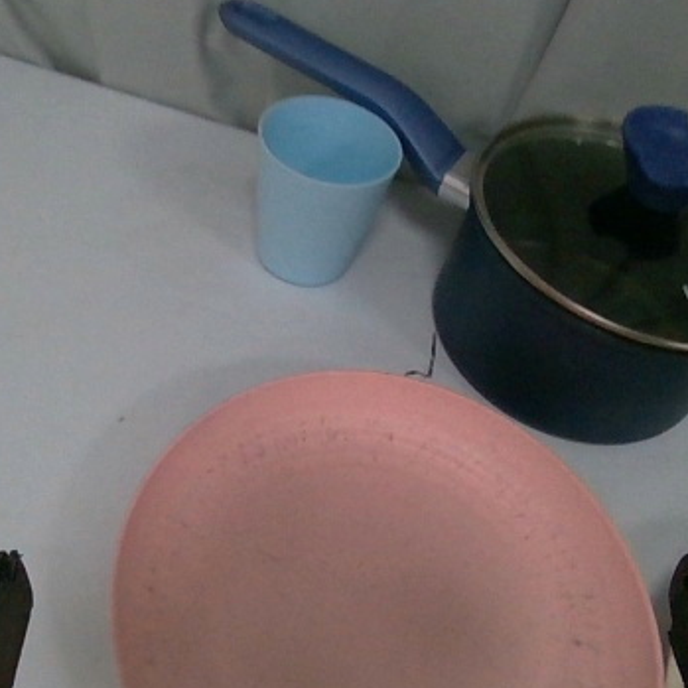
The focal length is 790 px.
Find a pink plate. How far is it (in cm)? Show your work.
Pixel: (387, 639)
Endpoints: (115, 614), (651, 614)
Size in the image = 651 - 115 = 536 px
True size ≈ 22.2 cm
Distance from the camera = focal length * true size / size in the image = 790 * 22.2 / 536 = 32.7 cm
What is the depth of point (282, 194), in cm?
40.1
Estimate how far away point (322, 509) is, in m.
0.362
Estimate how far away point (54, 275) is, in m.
0.434
